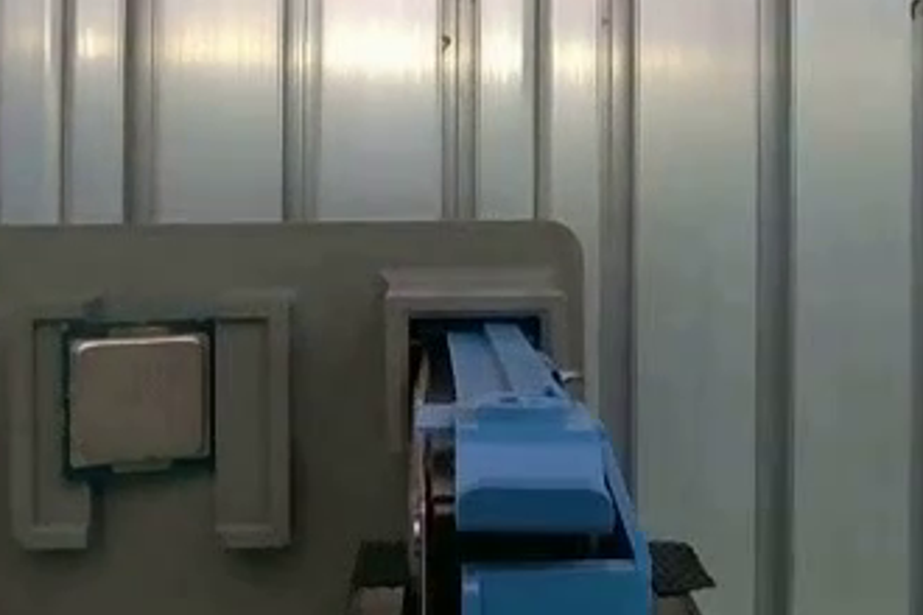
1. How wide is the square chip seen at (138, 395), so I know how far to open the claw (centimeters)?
Roughly 3.2 cm.
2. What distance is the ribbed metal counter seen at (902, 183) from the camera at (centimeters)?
Roughly 28.3 cm.
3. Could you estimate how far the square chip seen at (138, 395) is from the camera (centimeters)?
Roughly 25.9 cm.
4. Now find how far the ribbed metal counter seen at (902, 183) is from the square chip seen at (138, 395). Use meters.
Roughly 0.196 m.
